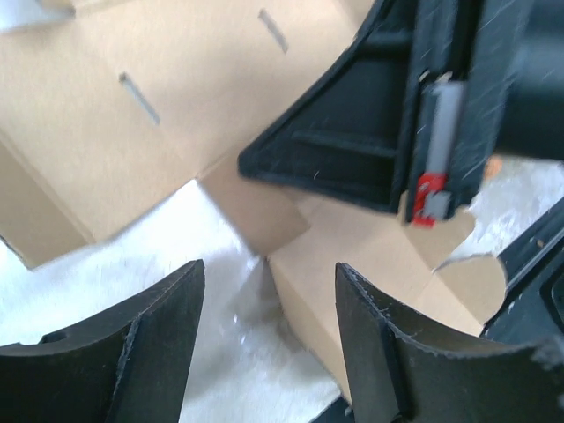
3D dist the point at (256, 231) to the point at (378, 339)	13.0cm
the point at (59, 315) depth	15.4cm
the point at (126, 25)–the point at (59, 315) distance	15.6cm
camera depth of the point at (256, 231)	20.5cm
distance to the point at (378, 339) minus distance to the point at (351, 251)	-15.0cm
